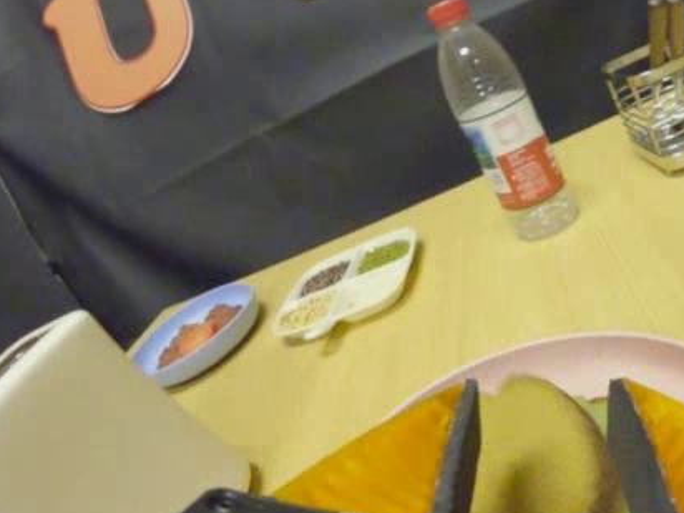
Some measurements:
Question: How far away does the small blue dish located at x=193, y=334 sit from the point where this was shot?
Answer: About 62.8 cm

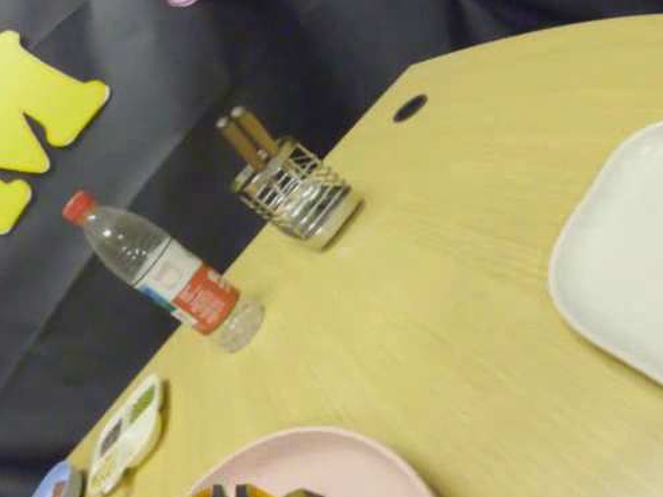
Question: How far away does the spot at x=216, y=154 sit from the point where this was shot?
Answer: About 75.3 cm

